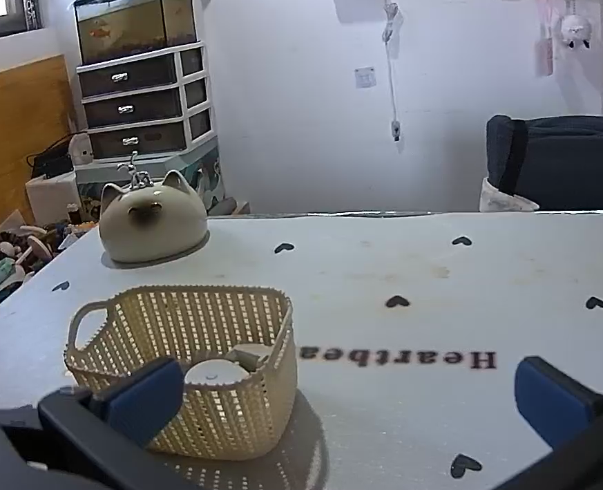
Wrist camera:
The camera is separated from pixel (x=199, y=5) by 139.0 cm.
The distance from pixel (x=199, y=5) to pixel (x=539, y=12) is 96.2 cm.
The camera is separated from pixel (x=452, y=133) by 135.9 cm.
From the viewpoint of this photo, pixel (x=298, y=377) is 50.0 cm away.
